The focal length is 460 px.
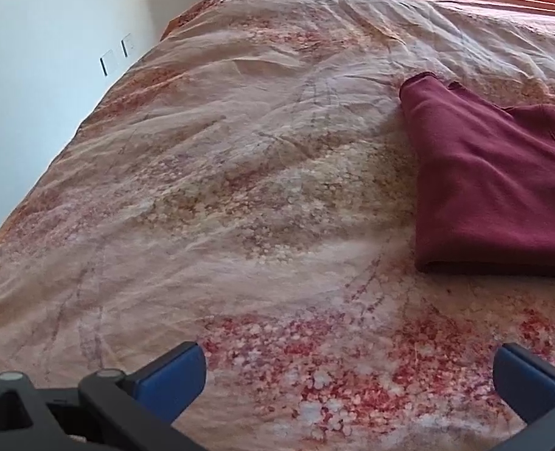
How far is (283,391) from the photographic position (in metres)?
0.27

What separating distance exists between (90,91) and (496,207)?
5.646 feet

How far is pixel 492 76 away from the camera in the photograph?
21.17 inches

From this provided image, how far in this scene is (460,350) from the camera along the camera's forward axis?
0.924 feet

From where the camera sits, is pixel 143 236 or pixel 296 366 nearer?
pixel 296 366

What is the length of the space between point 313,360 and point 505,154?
0.868 feet

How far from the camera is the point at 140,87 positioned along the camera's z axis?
61.0 centimetres

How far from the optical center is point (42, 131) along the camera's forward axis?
142.0 centimetres

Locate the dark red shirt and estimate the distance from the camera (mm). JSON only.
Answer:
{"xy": [516, 194], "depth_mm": 348}

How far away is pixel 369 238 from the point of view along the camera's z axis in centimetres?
37.4

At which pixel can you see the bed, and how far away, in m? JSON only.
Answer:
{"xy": [235, 194], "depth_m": 0.421}

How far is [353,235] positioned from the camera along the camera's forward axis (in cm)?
37.7

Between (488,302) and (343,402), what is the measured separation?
137mm

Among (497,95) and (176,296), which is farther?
(497,95)

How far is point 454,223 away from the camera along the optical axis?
0.33m

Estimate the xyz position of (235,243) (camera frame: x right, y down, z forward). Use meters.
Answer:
(-0.035, 0.014, 0.374)

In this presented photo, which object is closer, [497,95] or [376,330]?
[376,330]

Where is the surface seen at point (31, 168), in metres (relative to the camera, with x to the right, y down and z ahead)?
(-0.860, -0.198, 1.387)

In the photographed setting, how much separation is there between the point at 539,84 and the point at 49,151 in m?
1.52
